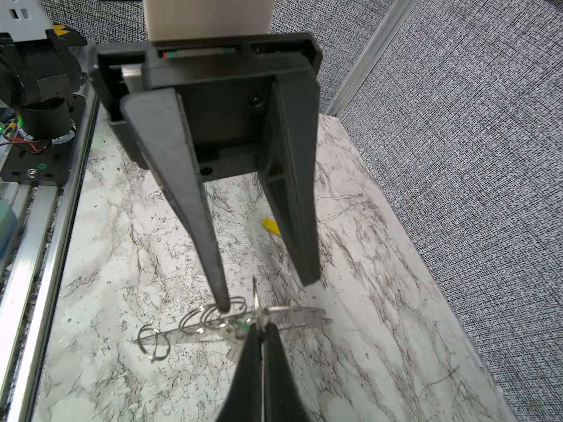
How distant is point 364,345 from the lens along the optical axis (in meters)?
0.411

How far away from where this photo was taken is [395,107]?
721 mm

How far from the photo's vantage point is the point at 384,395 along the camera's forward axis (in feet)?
1.253

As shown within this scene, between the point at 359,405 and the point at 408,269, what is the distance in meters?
0.308

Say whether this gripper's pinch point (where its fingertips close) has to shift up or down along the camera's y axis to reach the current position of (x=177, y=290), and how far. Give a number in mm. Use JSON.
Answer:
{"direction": "down", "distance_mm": 57}

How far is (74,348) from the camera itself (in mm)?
248

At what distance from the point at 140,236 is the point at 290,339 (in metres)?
0.266

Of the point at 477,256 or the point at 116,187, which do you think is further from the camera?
the point at 477,256

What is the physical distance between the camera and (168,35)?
0.092m

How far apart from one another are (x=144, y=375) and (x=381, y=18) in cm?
96.0

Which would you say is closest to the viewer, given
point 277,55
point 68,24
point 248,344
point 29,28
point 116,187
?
point 248,344

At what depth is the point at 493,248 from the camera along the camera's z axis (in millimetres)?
536

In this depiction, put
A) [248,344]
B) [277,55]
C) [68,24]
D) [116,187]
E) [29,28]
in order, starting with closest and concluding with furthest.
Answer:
1. [248,344]
2. [277,55]
3. [29,28]
4. [116,187]
5. [68,24]

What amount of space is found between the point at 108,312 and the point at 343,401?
0.334 meters

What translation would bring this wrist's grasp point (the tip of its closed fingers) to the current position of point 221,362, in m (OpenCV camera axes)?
(-0.069, 0.135, 0.209)

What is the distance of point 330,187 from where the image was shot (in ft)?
2.019

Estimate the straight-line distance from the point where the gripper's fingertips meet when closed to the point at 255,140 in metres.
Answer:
0.095

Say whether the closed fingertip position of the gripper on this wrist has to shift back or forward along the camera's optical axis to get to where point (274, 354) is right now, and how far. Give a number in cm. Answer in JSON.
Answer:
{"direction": "back", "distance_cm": 2.0}

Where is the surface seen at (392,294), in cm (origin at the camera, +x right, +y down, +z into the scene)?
(22.3, 15.7, 50.5)

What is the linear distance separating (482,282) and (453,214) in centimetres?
14.7

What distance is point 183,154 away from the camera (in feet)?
0.272

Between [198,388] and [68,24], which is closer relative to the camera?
[198,388]

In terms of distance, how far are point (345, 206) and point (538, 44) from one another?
1.490 ft

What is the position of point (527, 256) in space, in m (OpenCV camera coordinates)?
(0.472, 0.081, 0.496)

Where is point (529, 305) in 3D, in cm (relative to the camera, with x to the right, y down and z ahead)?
(46.9, 16.7, 49.4)

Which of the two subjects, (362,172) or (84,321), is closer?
(84,321)

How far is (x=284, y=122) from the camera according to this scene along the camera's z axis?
96 millimetres
